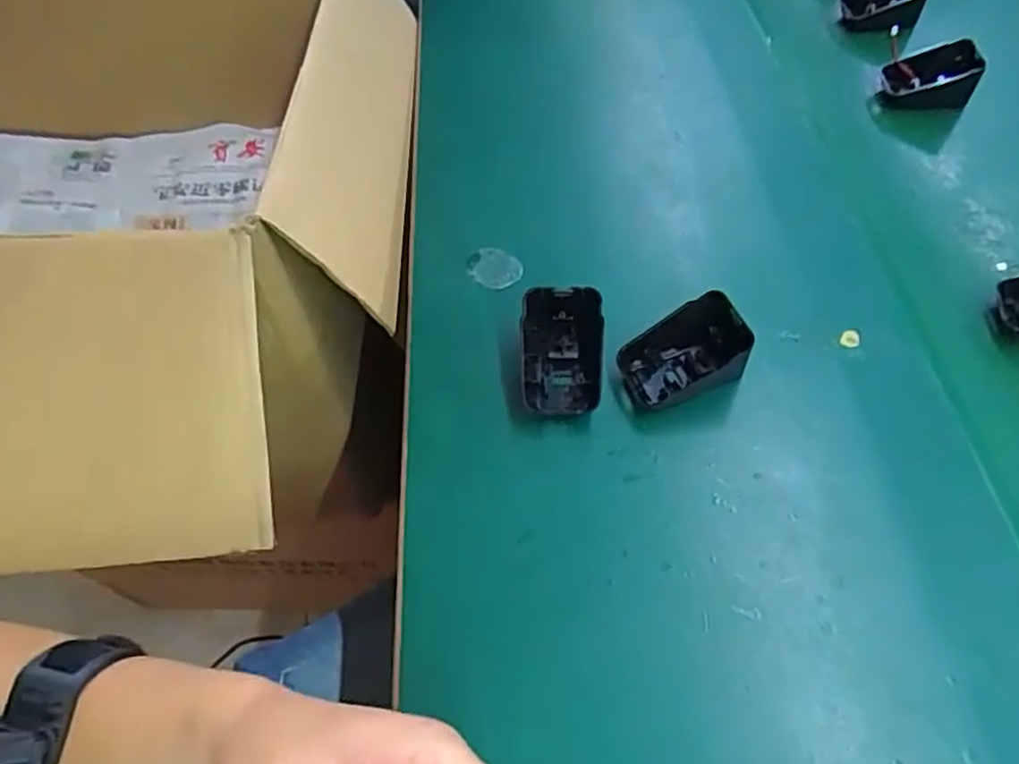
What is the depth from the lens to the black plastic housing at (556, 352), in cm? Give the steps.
Edge pixels: (561, 289), (561, 418)
Actual size parallel to the image plane: about 7.1 cm
Apparent size = 418 - 289 = 129 px
Focal length: about 710 px
Distance from the camera = focal length * actual size / apparent size = 710 * 7.1 / 129 = 39.1 cm
